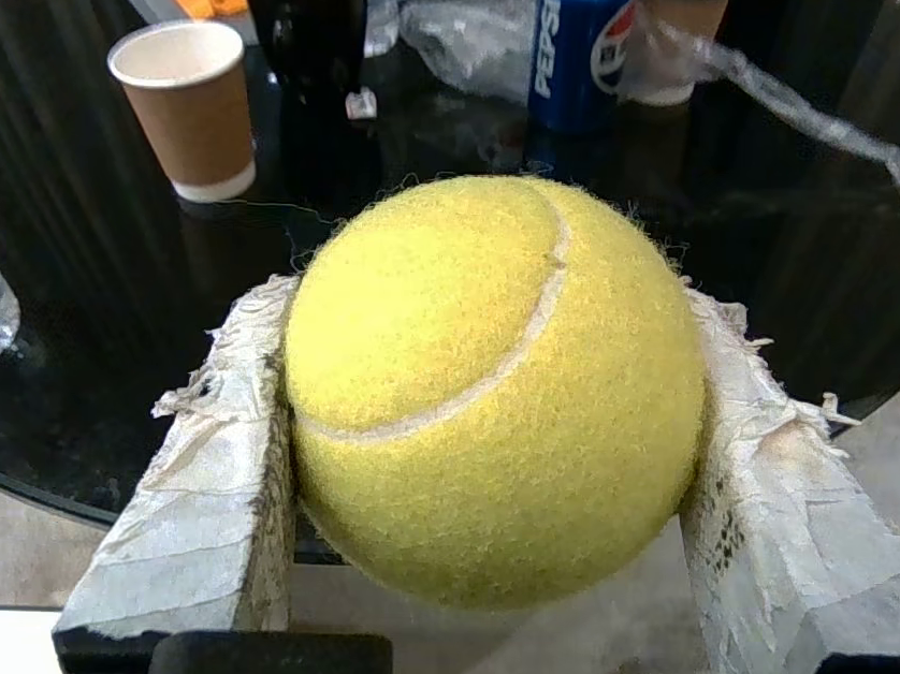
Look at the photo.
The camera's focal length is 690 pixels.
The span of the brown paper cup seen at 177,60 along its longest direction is 115 millimetres.
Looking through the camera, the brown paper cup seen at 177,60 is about 459 millimetres away.
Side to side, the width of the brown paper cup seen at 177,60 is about 67 millimetres.
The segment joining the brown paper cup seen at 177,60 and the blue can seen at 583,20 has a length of 271 millimetres.
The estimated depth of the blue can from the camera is 449 millimetres.
